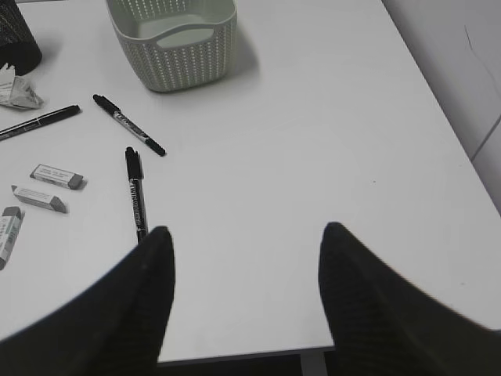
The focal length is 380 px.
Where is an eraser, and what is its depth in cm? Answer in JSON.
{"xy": [48, 174], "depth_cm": 42.3}
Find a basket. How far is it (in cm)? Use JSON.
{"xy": [178, 42], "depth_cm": 49.8}
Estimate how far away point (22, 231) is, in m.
0.39
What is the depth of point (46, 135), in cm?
47.2
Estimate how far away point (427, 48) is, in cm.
54.3
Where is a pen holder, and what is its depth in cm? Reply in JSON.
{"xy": [19, 51], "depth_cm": 52.8}
